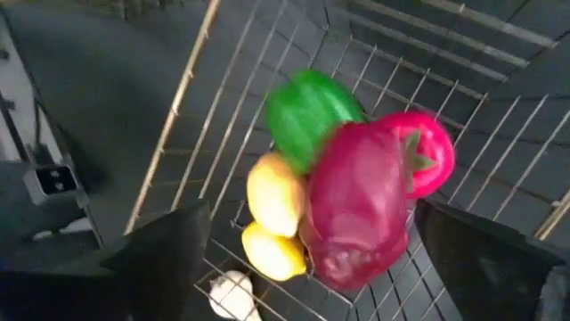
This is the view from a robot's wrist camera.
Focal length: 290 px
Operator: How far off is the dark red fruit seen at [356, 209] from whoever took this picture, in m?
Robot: around 0.178m
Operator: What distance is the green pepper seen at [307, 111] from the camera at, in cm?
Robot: around 22.0cm
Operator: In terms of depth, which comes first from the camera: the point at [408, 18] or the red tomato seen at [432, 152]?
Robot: the red tomato seen at [432, 152]
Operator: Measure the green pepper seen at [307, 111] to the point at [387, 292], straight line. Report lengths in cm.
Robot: around 19.6cm
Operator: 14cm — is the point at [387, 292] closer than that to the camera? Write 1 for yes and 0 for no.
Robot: 0
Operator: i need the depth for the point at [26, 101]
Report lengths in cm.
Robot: around 45.1cm
